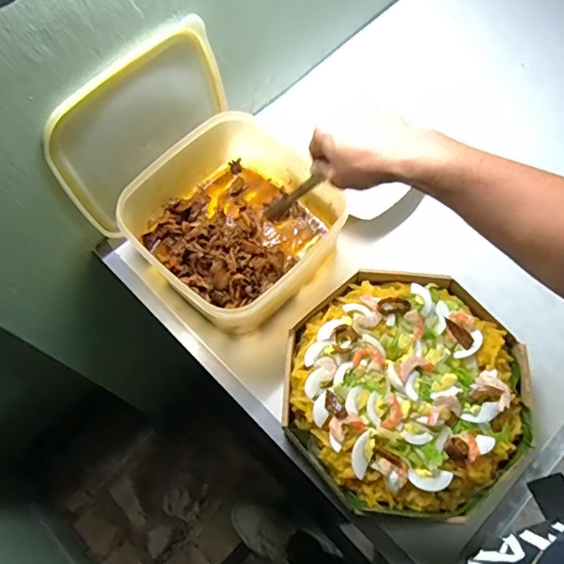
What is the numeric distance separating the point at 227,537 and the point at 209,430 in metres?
0.242

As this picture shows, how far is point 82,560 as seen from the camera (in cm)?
113.0

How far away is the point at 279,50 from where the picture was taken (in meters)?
0.673

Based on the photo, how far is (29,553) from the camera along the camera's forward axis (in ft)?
3.384

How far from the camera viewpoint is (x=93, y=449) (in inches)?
50.41

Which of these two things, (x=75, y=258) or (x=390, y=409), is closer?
(x=390, y=409)

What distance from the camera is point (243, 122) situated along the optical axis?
620 millimetres

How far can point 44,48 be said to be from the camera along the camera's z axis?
0.430 meters

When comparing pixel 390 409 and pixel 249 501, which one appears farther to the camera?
pixel 249 501

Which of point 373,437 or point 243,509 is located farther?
point 243,509

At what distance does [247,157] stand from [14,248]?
0.303 m

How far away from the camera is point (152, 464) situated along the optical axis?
1.238 meters

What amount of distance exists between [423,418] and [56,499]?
101.6 centimetres

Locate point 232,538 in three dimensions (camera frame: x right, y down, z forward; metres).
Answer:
(-0.114, 0.584, 1.162)

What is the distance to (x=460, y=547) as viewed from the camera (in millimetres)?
511

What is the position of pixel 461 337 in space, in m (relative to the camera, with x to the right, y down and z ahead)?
(0.192, 0.060, 0.545)

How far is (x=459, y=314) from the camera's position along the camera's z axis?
556 millimetres

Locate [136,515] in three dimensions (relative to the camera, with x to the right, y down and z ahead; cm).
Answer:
(-34.2, 54.9, 119.7)

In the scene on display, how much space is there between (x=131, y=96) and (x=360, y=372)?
1.230 ft

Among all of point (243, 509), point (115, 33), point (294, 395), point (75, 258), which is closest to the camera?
point (115, 33)

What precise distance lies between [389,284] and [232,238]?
196 mm

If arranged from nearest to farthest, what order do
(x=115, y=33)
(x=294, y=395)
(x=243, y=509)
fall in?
(x=115, y=33)
(x=294, y=395)
(x=243, y=509)

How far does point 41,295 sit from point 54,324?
0.071 m
